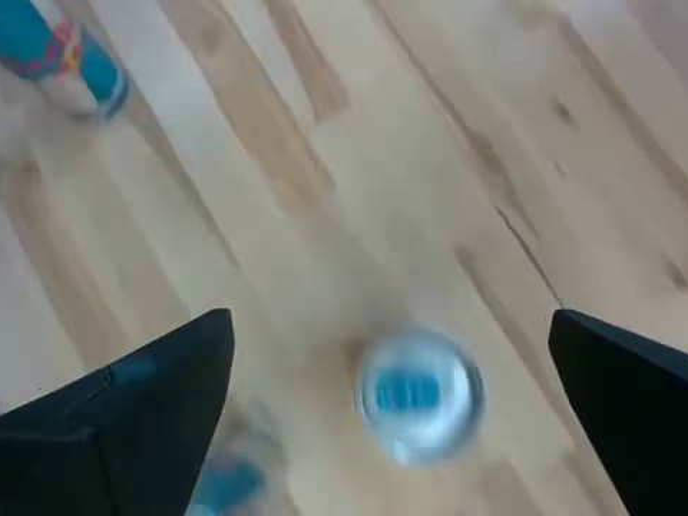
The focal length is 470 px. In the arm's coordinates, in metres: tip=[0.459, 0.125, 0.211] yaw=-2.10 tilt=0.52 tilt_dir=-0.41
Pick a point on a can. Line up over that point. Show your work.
Can: at (417, 386)
Where the gripper would land: (397, 331)
Offset right in the picture ~ 0.007 m
Offset up in the picture ~ -0.022 m
Picture right, in the arm's axes = (cos(yaw), sin(yaw)) = (cos(-2.10), sin(-2.10)) = (-0.505, -0.863)
Picture up, in the arm's axes = (-sin(yaw), cos(yaw)) = (0.863, -0.505)
Move = offset right * picture right + offset up * picture up = 0.007 * (-0.505, -0.863) + (-0.022) * (0.863, -0.505) = (-0.023, 0.005) m
Goal = tip + move = (0.459, 0.125) + (-0.023, 0.005) = (0.436, 0.130) m
Length of the move = sqrt((-0.023)**2 + 0.005**2) = 0.024 m
Lined up to begin with (within 0.02 m)? 0.024 >= 0.02, so no
